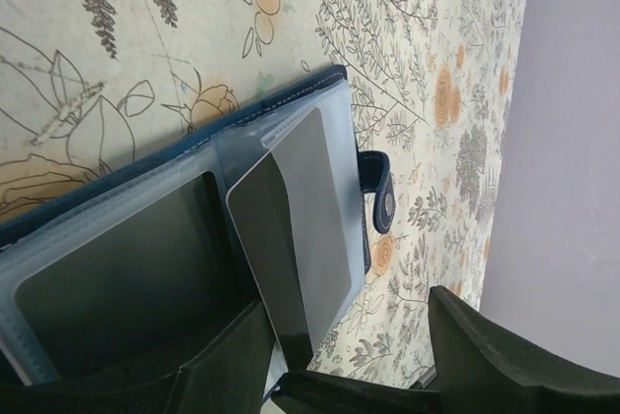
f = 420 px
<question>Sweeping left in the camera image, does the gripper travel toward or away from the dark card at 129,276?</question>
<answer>Toward</answer>
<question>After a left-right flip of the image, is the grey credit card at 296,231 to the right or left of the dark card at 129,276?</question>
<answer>Left</answer>
